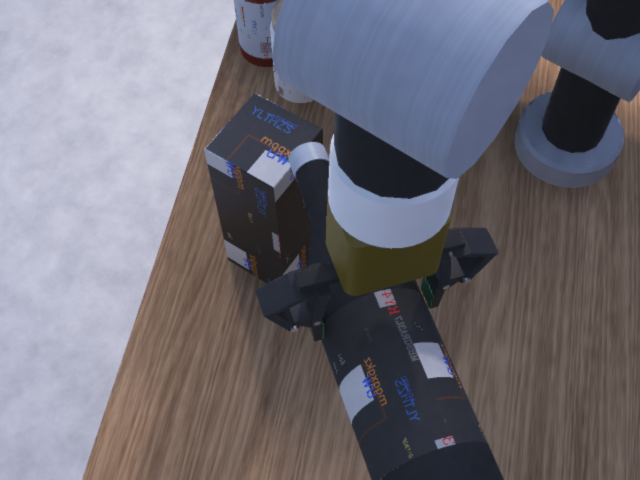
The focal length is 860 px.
Let me know the depth of the box seen at x=261, y=188. No need to be exact. Reply in plain English.
Answer:
Somewhere near 692 mm.
How far off is point x=171, y=303 from whoever took this picture? No need to be exact. Reply in plain English.
Answer:
That's 845 mm.
Calculate the distance from point x=229, y=25 to the bottle seen at x=392, y=366. No need to be exact. Reply in plain English.
Answer:
About 1583 mm, straight-line.
the depth at point x=229, y=25? No need to be exact. Reply in plain English.
Answer:
Maybe 1982 mm.
How far off is point x=385, y=392 from whoever took this picture? No need to be exact. Reply in plain English.
Answer:
Somewhere near 524 mm.
Work out how far the bottle seen at x=392, y=366 is from the camera's viewpoint. No need to be exact. Reply in plain English.
Answer:
Somewhere near 529 mm.
What is the true 3D distance from point x=331, y=191 to the box seen at x=261, y=188? No need to be exact. Reply in plain English.
Answer:
I'd say 249 mm.
distance from camera to point x=405, y=464? No need to be exact. Reply in plain English.
Answer:
Looks like 502 mm.
